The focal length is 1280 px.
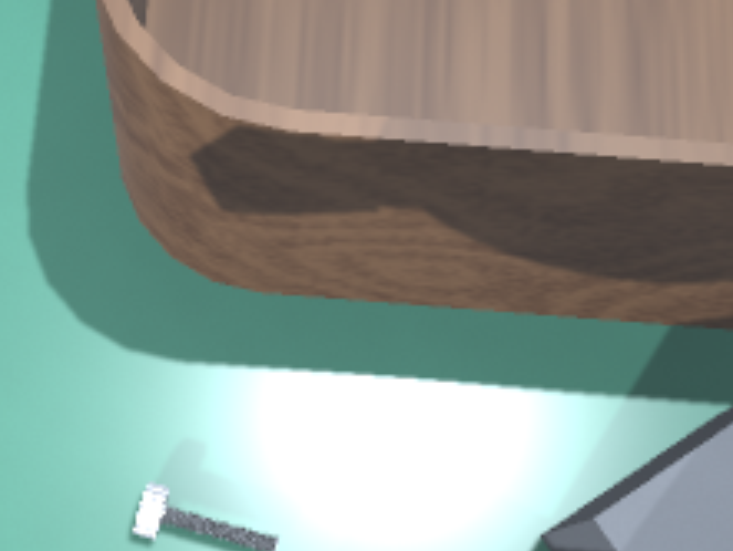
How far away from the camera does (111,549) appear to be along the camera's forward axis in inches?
9.16

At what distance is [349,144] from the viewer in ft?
0.576

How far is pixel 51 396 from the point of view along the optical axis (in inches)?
9.40

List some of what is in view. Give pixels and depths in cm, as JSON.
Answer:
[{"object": "bolt", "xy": [194, 522], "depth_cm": 23.0}]

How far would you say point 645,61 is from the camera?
271 millimetres
